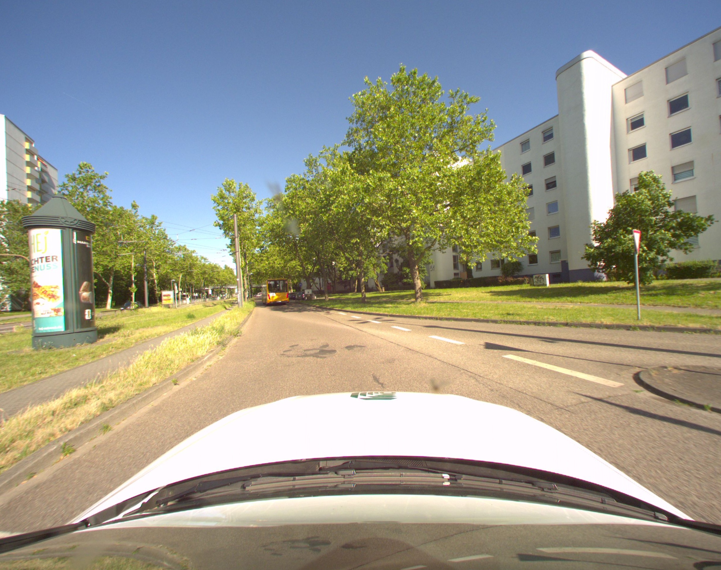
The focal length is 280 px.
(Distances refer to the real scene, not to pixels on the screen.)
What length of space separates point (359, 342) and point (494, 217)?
15.3 metres

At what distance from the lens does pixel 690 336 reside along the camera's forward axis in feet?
21.4

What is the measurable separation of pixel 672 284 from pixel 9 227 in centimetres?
8184

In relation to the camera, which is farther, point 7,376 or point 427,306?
point 427,306

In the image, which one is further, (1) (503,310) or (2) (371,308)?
(2) (371,308)

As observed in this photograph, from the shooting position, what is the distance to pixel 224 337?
27.5 feet

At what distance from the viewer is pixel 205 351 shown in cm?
695

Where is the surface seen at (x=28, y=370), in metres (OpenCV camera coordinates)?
(-7.50, 1.92, 6.54)

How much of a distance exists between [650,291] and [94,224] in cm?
2584

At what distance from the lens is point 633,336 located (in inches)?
271

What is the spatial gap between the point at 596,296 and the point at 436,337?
13.6 m

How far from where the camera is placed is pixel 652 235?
14.2 meters

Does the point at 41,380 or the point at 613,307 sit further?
the point at 613,307

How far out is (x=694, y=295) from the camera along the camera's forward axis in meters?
12.2

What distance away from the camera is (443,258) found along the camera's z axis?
42270 mm

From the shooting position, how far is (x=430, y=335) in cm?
842

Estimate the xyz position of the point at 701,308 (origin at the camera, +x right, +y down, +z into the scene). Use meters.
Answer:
(13.27, 0.89, 10.36)

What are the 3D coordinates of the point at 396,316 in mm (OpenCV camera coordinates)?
(1996, 1674, 15086)

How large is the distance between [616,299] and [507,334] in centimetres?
1106

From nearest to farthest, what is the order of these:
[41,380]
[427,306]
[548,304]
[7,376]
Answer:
[41,380] < [7,376] < [548,304] < [427,306]

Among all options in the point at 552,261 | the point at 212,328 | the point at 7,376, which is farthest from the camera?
the point at 552,261

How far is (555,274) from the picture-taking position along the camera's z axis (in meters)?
31.1

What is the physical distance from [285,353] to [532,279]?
24.5 metres
